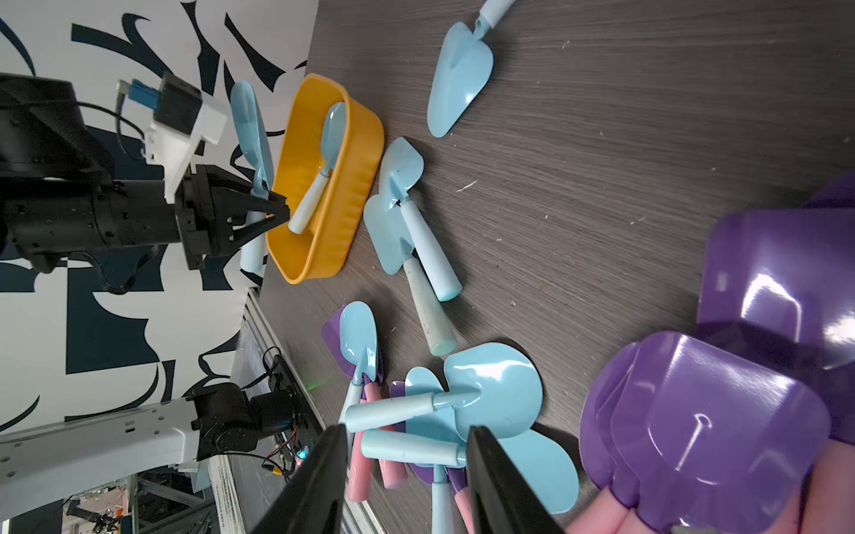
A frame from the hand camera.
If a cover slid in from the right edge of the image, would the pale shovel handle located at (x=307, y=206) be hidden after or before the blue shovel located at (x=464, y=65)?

after

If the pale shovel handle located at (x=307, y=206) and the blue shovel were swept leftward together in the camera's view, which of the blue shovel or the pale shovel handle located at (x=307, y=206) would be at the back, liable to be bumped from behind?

the blue shovel

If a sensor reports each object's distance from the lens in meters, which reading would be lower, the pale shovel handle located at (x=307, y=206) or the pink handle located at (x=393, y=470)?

the pink handle

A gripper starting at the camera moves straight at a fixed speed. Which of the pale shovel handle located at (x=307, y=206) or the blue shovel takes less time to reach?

the blue shovel

